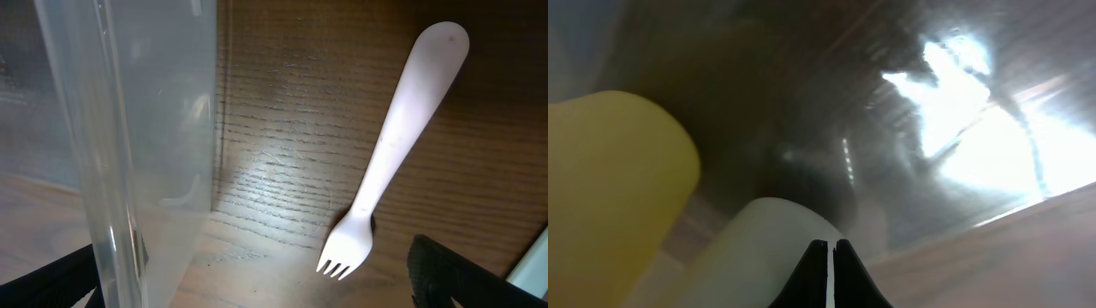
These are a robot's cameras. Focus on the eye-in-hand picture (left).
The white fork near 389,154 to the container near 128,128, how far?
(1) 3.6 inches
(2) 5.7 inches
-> (2)
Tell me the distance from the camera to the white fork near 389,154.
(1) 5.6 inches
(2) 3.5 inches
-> (1)
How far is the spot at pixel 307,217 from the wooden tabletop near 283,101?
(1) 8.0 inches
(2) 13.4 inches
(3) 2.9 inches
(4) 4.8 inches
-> (3)
